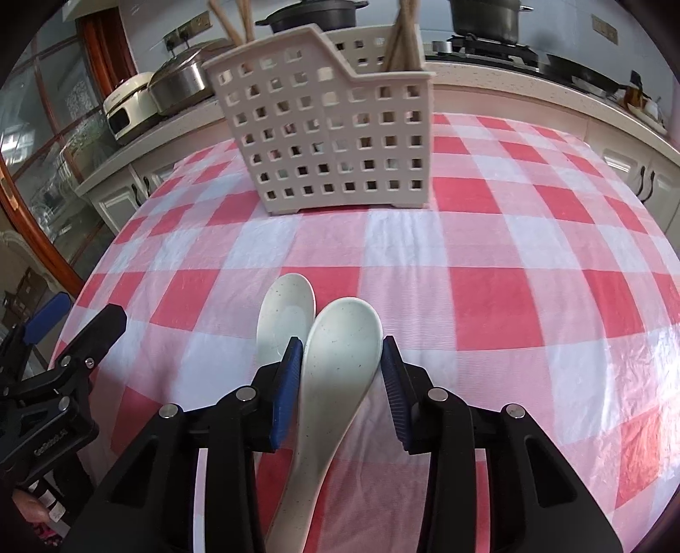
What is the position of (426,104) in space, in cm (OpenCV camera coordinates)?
(5.3, -10.9, 12.9)

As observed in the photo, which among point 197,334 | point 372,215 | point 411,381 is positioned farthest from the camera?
point 372,215

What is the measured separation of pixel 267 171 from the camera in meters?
0.189

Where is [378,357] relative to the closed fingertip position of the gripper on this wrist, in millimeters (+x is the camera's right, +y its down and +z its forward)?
(16, -1, -13)

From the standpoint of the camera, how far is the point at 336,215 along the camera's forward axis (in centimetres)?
20.9

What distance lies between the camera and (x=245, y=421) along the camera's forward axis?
0.067 meters

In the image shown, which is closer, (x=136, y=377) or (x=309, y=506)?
(x=309, y=506)

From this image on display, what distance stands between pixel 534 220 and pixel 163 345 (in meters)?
0.308

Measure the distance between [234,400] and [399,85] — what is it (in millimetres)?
178

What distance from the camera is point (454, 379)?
0.377 ft

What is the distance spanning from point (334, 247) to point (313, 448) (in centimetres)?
13.2

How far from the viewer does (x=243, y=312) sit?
164mm

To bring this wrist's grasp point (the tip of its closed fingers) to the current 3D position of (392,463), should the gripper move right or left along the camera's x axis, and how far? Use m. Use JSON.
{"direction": "right", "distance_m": 0.021}

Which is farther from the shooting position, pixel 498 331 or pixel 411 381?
pixel 498 331

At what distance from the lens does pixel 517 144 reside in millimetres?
264

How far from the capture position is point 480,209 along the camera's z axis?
0.188m

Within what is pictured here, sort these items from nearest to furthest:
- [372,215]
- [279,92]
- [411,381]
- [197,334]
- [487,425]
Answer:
[487,425], [411,381], [279,92], [197,334], [372,215]

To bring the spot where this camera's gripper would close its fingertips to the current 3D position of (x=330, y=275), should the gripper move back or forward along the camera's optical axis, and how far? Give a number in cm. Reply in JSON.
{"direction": "forward", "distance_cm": 4.2}

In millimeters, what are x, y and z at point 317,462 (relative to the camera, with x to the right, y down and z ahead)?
(-11, 80, 96)

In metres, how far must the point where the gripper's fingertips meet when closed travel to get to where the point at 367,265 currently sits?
0.064

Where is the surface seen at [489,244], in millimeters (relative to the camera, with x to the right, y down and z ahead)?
(105, -26, 164)

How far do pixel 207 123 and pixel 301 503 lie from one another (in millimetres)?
585

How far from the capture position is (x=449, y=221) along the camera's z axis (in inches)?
7.25

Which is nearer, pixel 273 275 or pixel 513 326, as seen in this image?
pixel 513 326

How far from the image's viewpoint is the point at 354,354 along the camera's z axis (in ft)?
0.385

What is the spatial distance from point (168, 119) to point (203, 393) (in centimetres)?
85.4
